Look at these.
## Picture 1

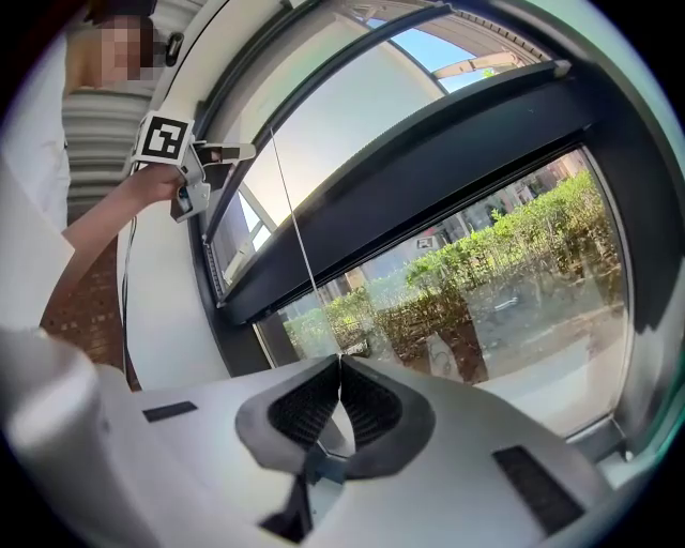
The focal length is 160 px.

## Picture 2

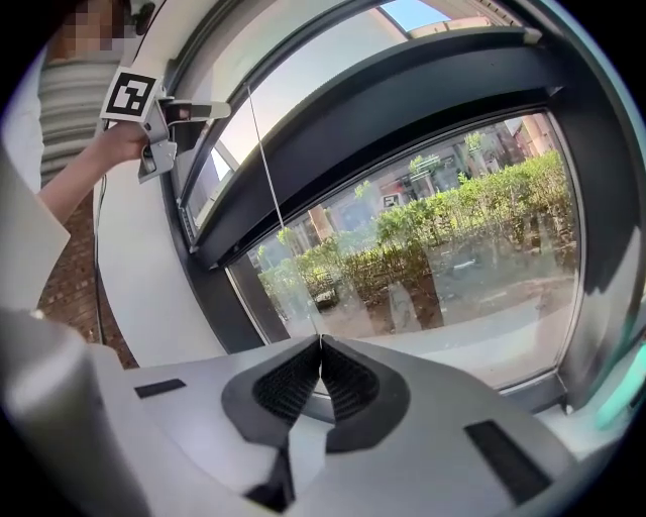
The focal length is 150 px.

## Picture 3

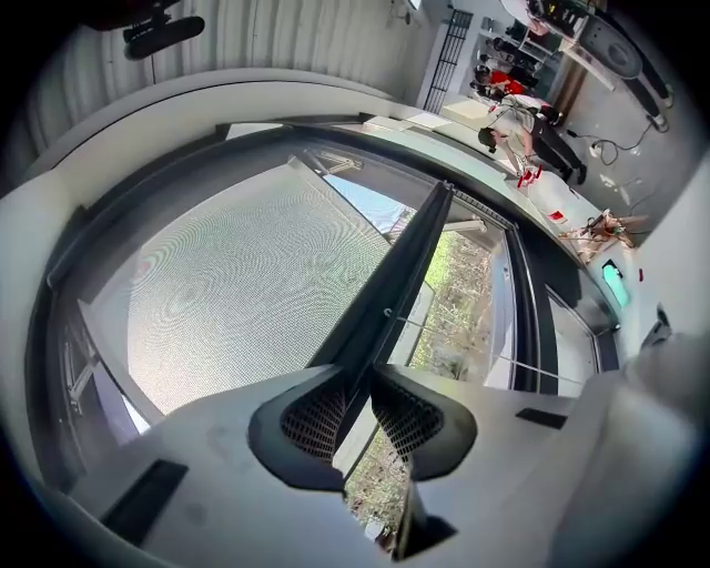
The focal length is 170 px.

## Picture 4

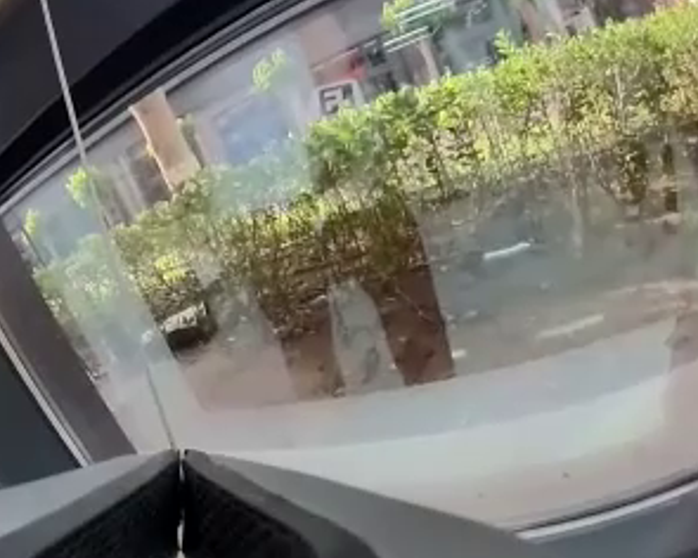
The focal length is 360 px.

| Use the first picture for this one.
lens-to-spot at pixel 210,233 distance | 40.3 cm |
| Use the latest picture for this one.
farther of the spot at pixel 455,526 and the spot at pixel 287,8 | The spot at pixel 287,8 |
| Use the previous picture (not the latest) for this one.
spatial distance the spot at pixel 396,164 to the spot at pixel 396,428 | 51.9 cm |
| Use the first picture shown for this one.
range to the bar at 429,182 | 13.3 cm |
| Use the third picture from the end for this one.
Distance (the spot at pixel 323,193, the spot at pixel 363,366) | 24.0 cm |
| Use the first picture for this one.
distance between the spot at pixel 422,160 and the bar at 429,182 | 2.4 cm |
